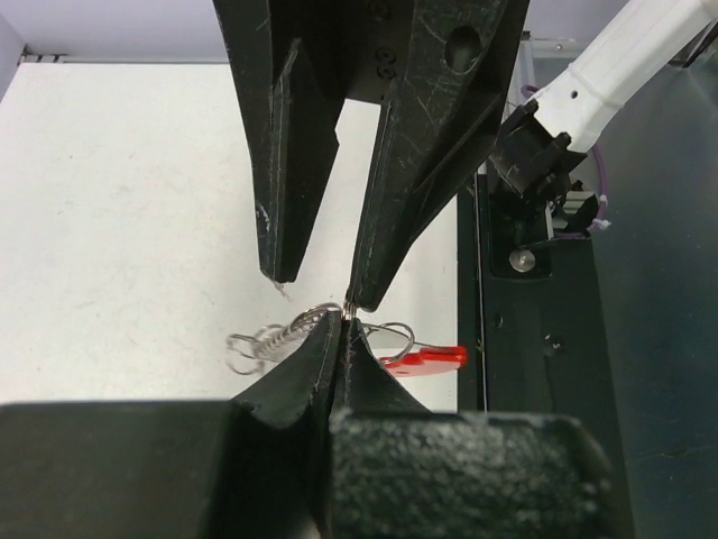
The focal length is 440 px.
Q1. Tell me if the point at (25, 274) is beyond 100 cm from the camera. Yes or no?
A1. no

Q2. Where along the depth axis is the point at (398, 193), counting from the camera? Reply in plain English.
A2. The depth is 11.9 cm.

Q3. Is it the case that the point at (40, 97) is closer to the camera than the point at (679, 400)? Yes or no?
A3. no

